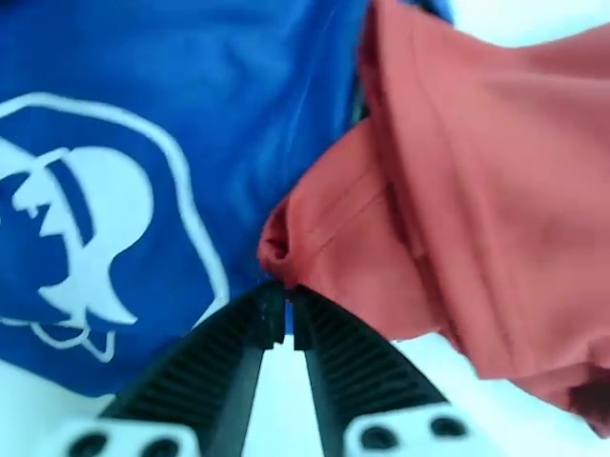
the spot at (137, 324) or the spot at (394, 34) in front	The spot at (394, 34)
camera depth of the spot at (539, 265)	0.119 meters
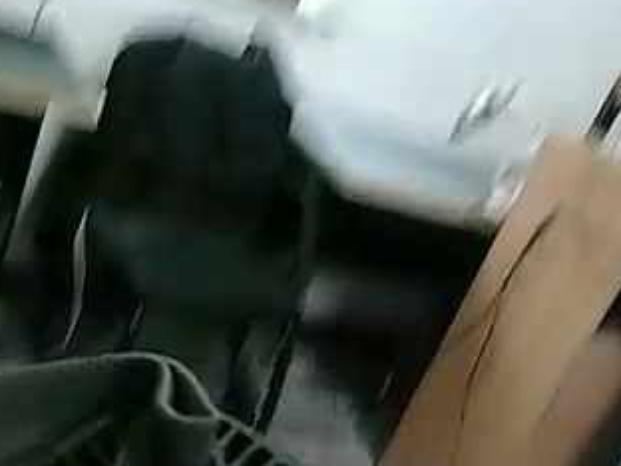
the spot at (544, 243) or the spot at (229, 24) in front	The spot at (544, 243)
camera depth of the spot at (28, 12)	2.141 meters
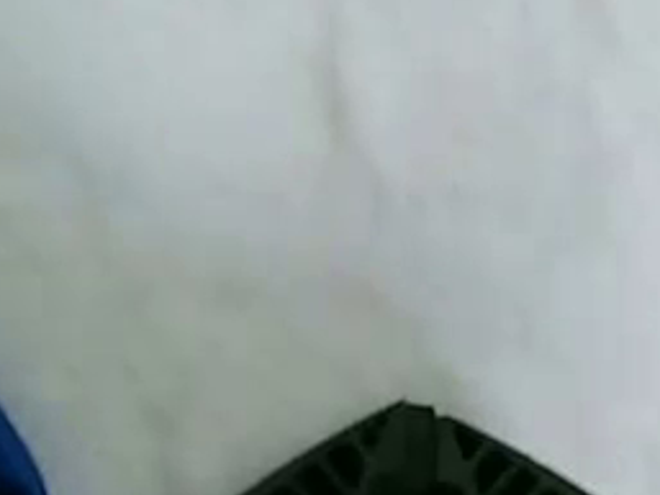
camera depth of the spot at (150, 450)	0.129 meters
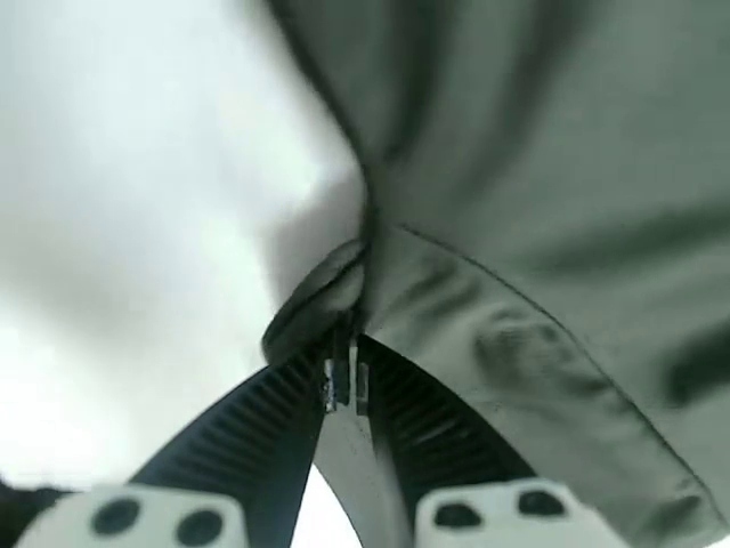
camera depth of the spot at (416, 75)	0.114 meters
